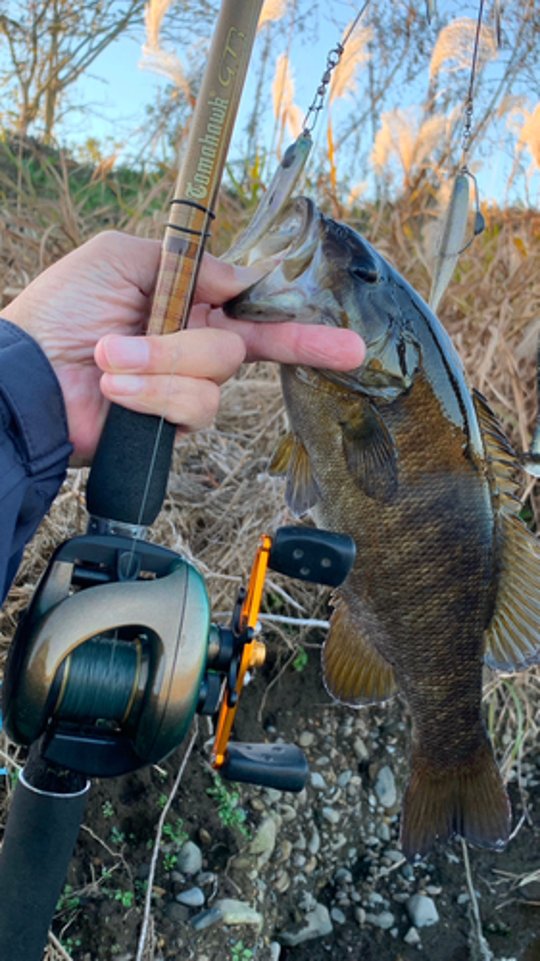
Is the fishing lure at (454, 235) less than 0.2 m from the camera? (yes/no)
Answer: No.
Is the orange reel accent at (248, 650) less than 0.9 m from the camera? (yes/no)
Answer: Yes.
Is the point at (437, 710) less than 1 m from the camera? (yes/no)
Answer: Yes.
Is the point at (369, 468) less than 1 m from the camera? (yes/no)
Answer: Yes.
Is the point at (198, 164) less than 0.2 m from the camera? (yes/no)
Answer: No.
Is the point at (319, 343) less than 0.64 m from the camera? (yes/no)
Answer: Yes.
